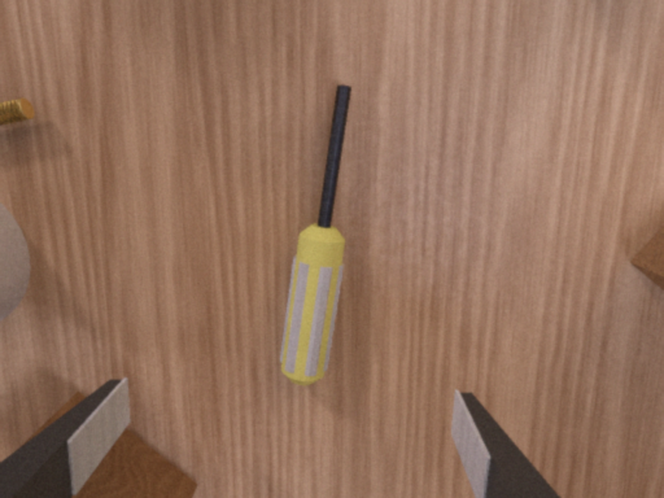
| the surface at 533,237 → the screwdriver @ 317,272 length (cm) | 6.6 |
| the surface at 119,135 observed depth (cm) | 14.2 |
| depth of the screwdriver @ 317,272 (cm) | 13.5 |
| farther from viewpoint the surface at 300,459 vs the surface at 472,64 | surface at 300,459 |
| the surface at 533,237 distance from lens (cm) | 14.6 |
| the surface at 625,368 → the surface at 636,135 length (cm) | 7.2 |
